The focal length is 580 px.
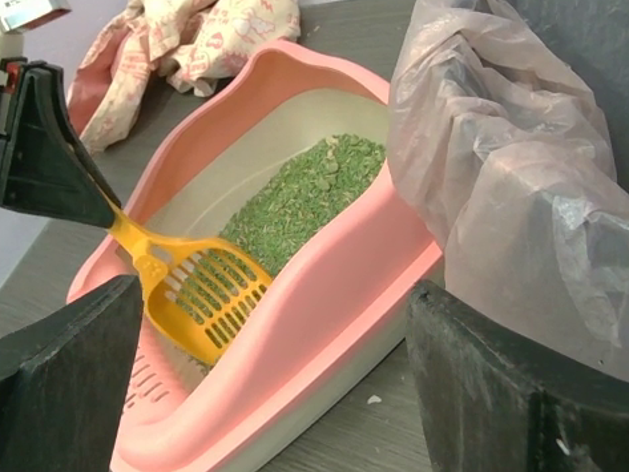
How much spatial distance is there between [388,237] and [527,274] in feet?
0.636

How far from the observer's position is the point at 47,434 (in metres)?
0.090

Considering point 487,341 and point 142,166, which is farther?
point 142,166

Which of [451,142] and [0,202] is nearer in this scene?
[451,142]

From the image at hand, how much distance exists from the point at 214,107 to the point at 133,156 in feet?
1.100

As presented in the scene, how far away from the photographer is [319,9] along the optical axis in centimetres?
82.4

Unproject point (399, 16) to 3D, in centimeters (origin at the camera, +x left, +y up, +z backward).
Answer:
(-10.7, 27.8, -72.6)

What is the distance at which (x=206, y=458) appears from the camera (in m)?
0.381

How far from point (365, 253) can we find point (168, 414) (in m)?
0.181

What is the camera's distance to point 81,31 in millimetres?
918

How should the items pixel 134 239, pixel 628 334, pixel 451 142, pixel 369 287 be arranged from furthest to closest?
pixel 134 239 → pixel 369 287 → pixel 451 142 → pixel 628 334

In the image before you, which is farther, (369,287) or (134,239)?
(134,239)

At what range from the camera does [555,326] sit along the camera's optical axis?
189 mm

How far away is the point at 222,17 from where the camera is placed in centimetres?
76.0

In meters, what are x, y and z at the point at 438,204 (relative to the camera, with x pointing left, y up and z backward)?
(-0.047, 0.013, -0.226)

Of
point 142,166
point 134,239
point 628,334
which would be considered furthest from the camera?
point 142,166

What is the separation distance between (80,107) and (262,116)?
1.262ft

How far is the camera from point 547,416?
74 mm

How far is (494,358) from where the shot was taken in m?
0.093

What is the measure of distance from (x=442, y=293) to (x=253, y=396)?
27.5 cm

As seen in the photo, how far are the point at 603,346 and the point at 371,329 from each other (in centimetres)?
21.6

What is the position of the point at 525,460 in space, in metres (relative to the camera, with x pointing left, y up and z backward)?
(-0.028, -0.030, -0.080)

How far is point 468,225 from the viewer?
0.648 feet
